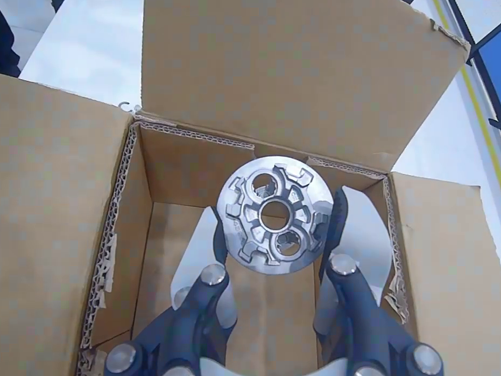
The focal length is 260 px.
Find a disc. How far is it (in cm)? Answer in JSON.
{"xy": [249, 207], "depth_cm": 11.6}
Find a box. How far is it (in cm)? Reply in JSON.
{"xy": [282, 48], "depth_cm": 16.6}
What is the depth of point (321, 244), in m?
0.115
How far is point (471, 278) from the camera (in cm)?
24.2
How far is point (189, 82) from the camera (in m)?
0.173
